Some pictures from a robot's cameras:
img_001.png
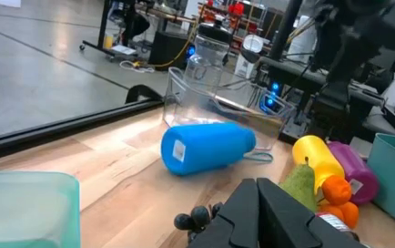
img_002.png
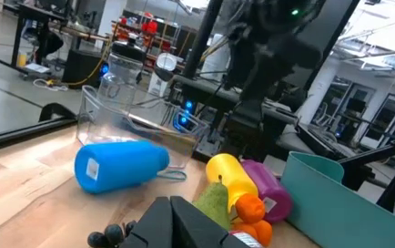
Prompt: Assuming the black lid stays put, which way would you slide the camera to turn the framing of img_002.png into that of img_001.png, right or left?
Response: left

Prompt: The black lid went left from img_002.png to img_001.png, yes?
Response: no

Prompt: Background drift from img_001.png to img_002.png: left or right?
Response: left

